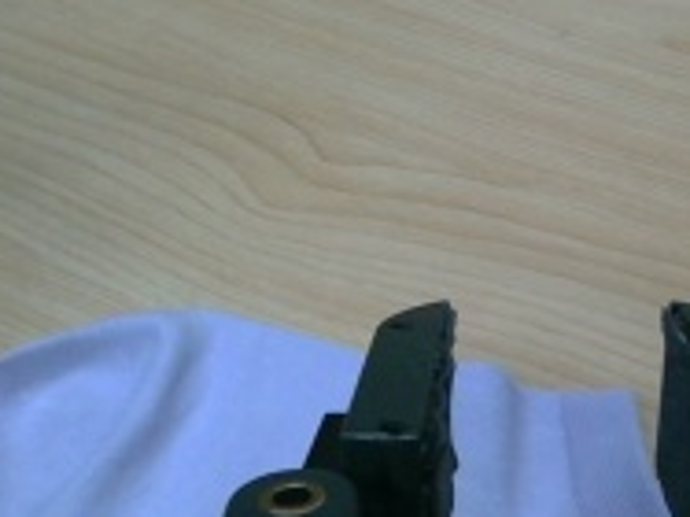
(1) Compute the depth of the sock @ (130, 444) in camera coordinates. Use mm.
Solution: 194
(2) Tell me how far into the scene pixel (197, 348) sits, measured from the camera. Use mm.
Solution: 211
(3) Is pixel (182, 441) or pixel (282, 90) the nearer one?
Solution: pixel (182, 441)
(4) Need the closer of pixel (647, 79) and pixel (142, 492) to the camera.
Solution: pixel (142, 492)
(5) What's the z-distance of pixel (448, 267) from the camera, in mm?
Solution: 218
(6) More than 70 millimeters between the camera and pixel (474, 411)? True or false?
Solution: True.
